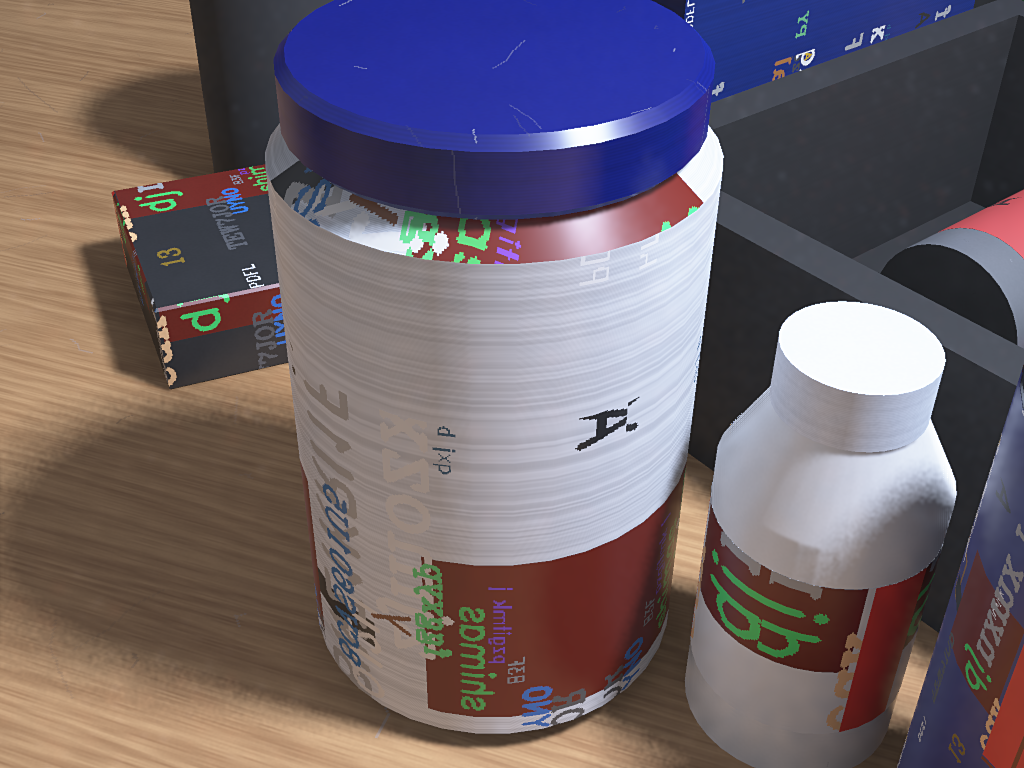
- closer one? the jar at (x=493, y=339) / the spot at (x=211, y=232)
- the jar at (x=493, y=339)
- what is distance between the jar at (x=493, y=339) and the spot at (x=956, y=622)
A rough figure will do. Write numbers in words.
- four inches
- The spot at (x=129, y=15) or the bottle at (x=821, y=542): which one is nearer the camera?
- the bottle at (x=821, y=542)
